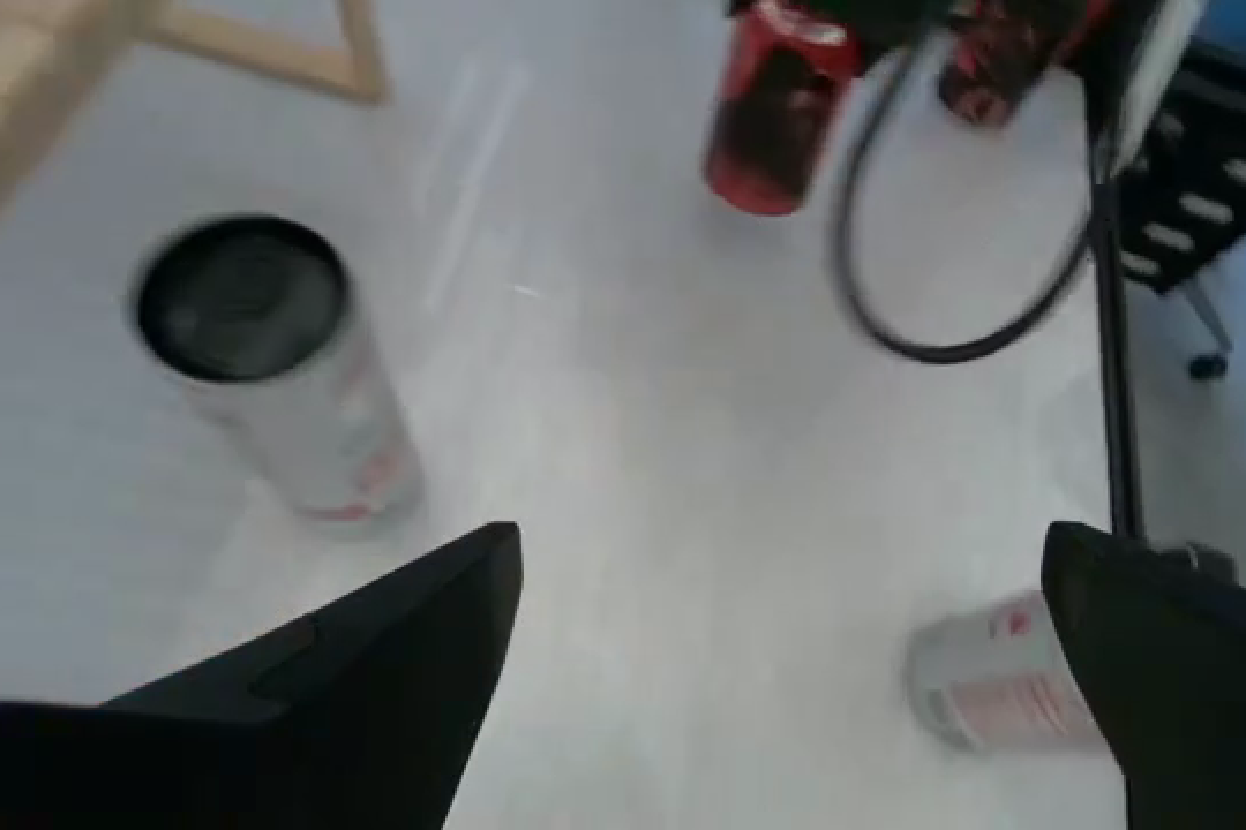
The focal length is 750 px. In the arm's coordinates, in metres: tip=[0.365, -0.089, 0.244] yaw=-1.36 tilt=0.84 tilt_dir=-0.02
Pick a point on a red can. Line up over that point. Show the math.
Red can: pixel (794, 54)
Where the gripper would land: (590, 713)
Gap right in the image ≈ 0.057 m
Gap up in the image ≈ 0.260 m
Image right, in the arm's axes = (cos(yaw), sin(yaw)) = (cos(-1.36), sin(-1.36)) = (0.209, -0.978)
Image up, in the arm's axes = (-sin(yaw), cos(yaw)) = (0.978, 0.209)
Move = gap right × image right + gap up × image up = 0.057 × (0.209, -0.978) + 0.260 × (0.978, 0.209) = (0.266, -0.001) m
New position = tip + move = (0.365, -0.089) + (0.266, -0.001) = (0.631, -0.090) m
Length of the move = √(0.266² + (-0.001)²) = 0.266 m
Already lined up (within 0.02 m)? 0.266 ≥ 0.02, so no
